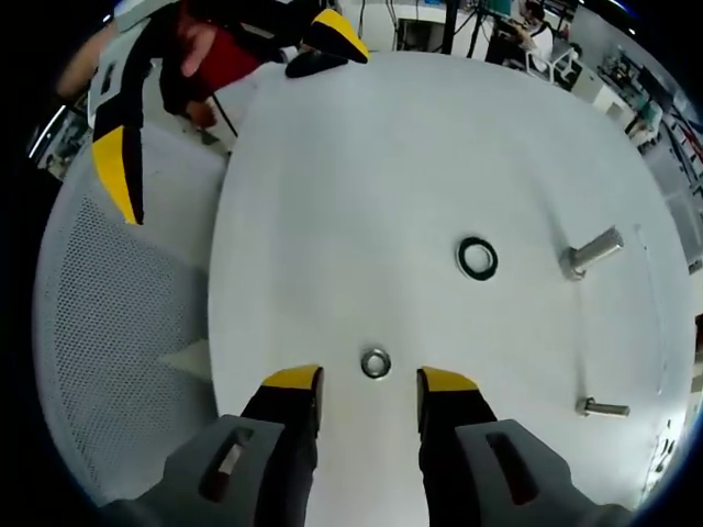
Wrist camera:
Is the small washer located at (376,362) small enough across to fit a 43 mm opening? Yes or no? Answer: Yes
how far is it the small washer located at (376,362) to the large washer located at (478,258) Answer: About 99 mm
